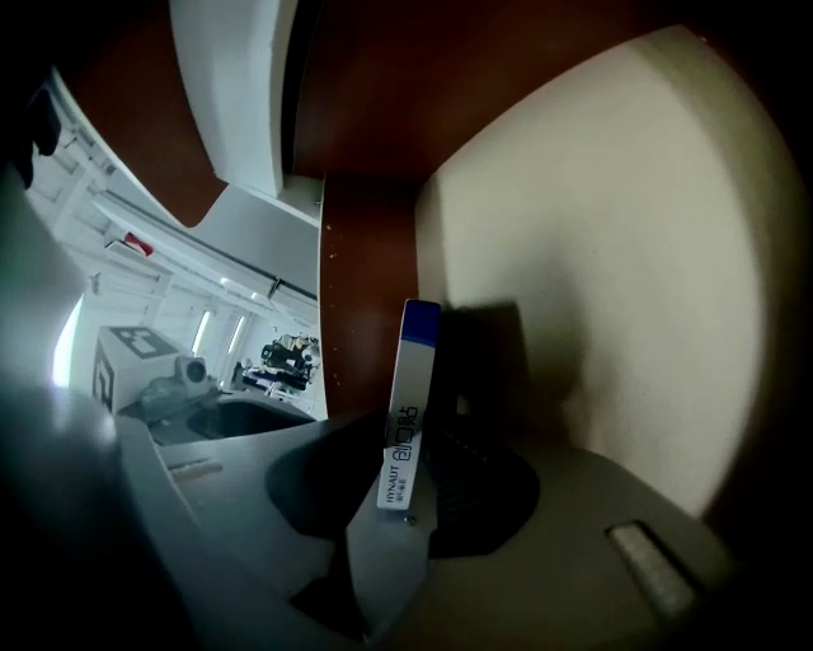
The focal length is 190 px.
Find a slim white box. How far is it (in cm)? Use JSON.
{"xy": [416, 370], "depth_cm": 10.5}
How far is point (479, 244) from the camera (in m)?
0.13
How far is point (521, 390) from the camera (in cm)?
10.5
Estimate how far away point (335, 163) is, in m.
0.14
